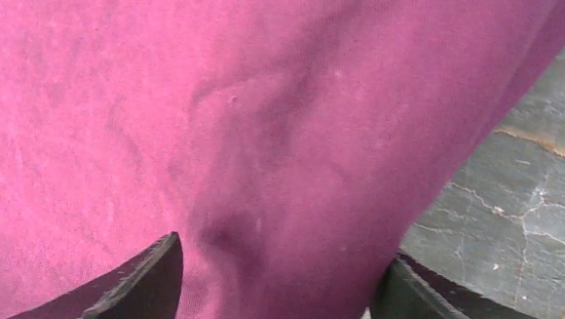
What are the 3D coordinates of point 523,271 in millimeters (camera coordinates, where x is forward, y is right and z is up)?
(165, 91, -42)

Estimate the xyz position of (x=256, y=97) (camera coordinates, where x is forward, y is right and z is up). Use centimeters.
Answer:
(16.5, -1.0, 2.2)

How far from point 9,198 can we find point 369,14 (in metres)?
0.162

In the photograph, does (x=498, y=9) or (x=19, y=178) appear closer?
(x=498, y=9)

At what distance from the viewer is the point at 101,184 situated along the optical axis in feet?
0.592

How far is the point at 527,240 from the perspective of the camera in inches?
6.50

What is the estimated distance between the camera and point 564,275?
0.528 ft

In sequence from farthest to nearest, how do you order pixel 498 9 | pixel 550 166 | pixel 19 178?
pixel 19 178 → pixel 550 166 → pixel 498 9

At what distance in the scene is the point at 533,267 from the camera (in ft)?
0.539

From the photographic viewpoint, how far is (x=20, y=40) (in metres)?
0.187

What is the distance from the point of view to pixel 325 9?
15.6 cm

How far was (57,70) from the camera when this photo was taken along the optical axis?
18.6cm

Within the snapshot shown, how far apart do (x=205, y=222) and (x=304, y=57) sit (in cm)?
7.0

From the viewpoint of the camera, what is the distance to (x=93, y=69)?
0.603 ft

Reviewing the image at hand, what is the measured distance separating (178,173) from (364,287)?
8.3cm

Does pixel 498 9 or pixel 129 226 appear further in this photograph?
pixel 129 226

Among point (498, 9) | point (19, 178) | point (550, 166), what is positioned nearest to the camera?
point (498, 9)

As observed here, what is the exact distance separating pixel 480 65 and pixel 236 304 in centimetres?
11.4

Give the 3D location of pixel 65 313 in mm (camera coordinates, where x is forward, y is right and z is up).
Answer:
(79, -40, -29)

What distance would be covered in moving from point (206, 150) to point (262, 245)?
4.4 centimetres

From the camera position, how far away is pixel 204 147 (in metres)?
0.171

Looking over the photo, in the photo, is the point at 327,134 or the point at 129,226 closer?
the point at 327,134
